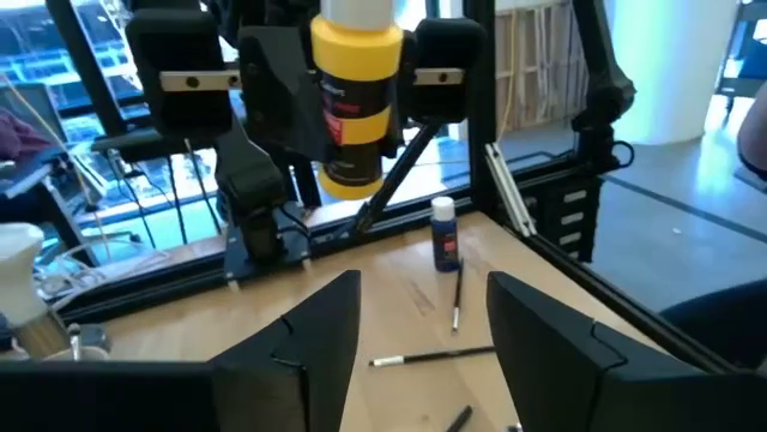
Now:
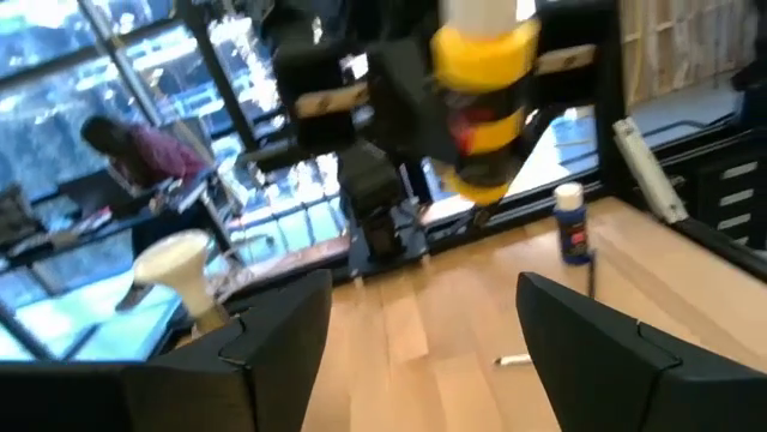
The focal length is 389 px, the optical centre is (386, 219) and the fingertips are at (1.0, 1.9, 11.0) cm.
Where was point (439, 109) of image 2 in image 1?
[313, 103]
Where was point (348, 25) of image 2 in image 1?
[233, 7]
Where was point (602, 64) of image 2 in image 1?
[473, 88]
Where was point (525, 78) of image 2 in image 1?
[395, 79]
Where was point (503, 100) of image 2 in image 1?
[376, 99]
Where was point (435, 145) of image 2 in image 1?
[308, 140]
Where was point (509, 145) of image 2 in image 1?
[377, 143]
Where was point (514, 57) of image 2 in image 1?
[385, 55]
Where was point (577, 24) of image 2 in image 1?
[449, 43]
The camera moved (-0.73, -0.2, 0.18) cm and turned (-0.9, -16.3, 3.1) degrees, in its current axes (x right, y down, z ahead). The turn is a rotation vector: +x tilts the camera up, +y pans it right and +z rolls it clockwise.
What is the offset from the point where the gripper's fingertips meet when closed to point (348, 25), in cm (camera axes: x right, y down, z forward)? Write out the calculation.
Same point in image 1: (233, 7)
Lens distortion: small
Corrected for the turn = (233, 7) rotated by (0.9, 16.3, -3.1) degrees = (340, 19)
Parallax in x = 340 - 348 = -8 px, too small to triangulate
Estimated depth ≈ 30.3 cm
Right of the camera = (x - centre x) * depth / focal length = (348 - 386) * 30.3 / 389 = -3.0 cm
Down from the camera = (y - centre y) * depth / focal length = (25 - 219) * 30.3 / 389 = -15.1 cm
From the fingertips = (right, down, depth) - fingertips = (-3.0, -15.1, 30.3) - (1.0, 1.9, 11.0) = (-4.0, -17.0, 19.3) cm
Between the fingers? no
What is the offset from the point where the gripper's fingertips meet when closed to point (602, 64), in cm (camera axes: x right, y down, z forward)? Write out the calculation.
Same point in image 1: (473, 88)
Lens distortion: small, but the parallax is too slight for a reliable depth
Estimated depth ≈ 21.7 cm
Right of the camera ≈ 12.2 cm
Down from the camera ≈ -8.8 cm
From the fingertips = (right, down, depth) - fingertips = (12.2, -8.8, 21.7) - (1.0, 1.9, 11.0) = (11.2, -10.7, 10.7) cm
Between the fingers? no
